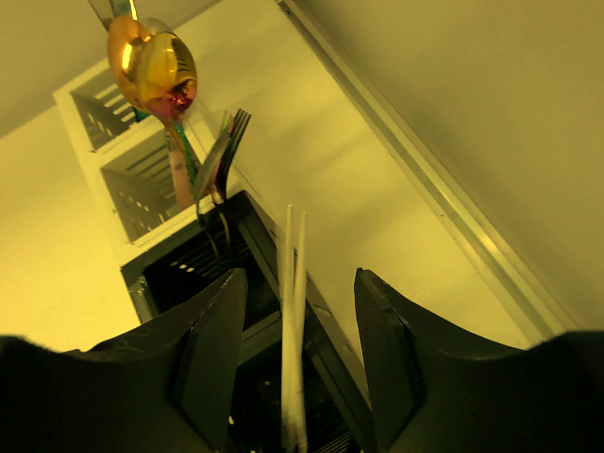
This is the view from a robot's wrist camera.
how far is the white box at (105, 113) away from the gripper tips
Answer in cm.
30.9 centimetres
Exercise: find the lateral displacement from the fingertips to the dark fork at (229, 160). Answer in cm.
4.3 centimetres to the left
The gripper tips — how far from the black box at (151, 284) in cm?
15.3 centimetres
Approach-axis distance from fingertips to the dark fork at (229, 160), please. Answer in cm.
9.5 centimetres
